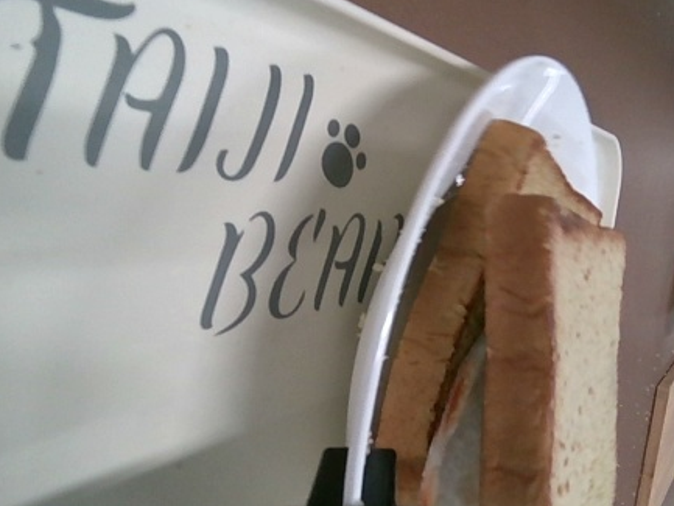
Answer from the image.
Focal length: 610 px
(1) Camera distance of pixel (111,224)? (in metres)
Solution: 0.131 m
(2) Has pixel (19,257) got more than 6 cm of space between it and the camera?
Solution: yep
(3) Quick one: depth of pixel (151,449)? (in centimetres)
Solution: 14.8 cm
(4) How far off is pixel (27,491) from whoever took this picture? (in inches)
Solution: 5.0 in
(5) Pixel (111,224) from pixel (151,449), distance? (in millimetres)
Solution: 55 mm
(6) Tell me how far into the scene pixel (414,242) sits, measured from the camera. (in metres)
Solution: 0.147 m
